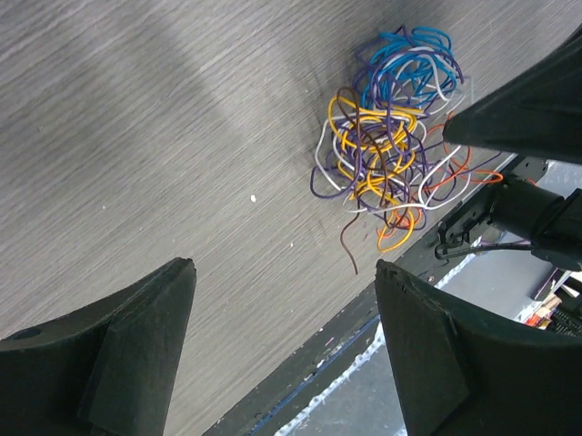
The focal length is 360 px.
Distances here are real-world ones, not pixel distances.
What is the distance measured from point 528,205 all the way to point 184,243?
377mm

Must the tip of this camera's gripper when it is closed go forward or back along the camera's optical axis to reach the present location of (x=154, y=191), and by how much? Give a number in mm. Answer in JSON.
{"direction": "forward", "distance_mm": 63}

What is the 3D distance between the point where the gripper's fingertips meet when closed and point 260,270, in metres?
0.15

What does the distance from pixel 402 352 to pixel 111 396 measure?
0.269ft

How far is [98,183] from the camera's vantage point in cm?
19.4

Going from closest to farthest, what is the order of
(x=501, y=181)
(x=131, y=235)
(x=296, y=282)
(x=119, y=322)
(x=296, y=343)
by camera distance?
(x=119, y=322), (x=131, y=235), (x=296, y=282), (x=296, y=343), (x=501, y=181)

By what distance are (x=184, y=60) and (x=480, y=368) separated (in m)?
0.19

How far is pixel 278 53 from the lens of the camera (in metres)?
0.21

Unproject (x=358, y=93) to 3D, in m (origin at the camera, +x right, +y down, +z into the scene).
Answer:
(0.048, -0.091, 0.254)

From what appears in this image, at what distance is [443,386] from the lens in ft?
0.27

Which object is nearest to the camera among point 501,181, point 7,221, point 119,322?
point 119,322

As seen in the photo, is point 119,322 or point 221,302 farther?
point 221,302

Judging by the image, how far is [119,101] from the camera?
181mm

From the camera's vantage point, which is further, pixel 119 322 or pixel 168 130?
pixel 168 130

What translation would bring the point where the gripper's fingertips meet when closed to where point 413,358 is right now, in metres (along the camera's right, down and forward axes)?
(0.038, 0.022, -0.047)

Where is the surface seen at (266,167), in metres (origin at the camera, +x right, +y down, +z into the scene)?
(-0.017, -0.036, 0.249)

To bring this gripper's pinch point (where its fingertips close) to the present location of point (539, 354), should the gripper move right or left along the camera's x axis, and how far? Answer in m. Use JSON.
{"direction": "right", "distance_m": 0.039}

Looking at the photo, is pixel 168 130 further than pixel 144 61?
Yes

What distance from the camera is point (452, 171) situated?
0.37m

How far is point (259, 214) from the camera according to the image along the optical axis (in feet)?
0.87

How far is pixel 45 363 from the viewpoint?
0.186ft

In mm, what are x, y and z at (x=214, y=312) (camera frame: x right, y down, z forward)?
(-62, 75, 286)

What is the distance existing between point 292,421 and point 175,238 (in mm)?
320

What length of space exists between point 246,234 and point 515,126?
181mm

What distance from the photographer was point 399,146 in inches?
10.65

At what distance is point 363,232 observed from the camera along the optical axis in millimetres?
342

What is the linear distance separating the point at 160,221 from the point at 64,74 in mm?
94
